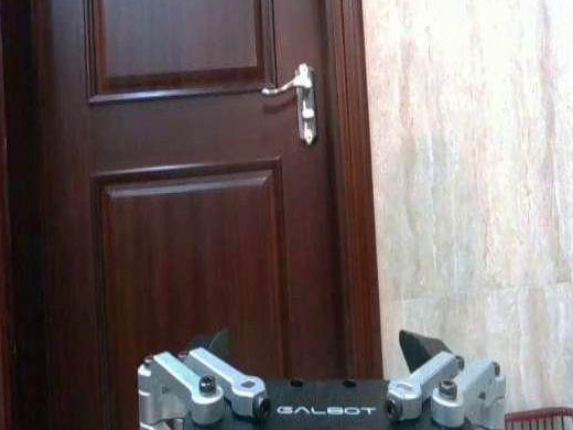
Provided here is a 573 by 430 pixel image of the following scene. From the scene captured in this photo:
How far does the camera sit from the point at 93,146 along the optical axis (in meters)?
0.811

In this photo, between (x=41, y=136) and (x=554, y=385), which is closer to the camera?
(x=554, y=385)

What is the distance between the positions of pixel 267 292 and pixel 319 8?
1.676 feet

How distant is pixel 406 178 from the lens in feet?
2.386

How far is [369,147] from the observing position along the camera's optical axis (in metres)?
0.719

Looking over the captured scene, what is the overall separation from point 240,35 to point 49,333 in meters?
0.654

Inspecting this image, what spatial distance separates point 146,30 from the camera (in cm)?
82.7

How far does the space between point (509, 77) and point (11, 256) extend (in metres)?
1.029

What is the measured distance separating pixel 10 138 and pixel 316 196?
24.91 inches

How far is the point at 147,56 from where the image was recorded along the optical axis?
0.824 metres

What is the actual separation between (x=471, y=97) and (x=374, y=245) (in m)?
0.301

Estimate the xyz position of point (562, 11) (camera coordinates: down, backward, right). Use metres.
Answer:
(-0.316, -0.724, 0.574)

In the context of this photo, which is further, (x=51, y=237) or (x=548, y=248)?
(x=51, y=237)

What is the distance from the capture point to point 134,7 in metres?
0.830

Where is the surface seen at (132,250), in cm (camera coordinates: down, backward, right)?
(6.0, -80.9, -34.4)

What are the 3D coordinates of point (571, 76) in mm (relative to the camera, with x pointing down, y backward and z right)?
(-215, -720, 590)

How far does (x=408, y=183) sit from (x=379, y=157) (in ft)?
0.233

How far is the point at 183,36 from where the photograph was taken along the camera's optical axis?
82.9 centimetres

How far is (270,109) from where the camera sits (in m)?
0.827

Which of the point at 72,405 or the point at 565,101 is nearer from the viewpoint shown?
the point at 565,101

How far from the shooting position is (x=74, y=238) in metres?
0.801
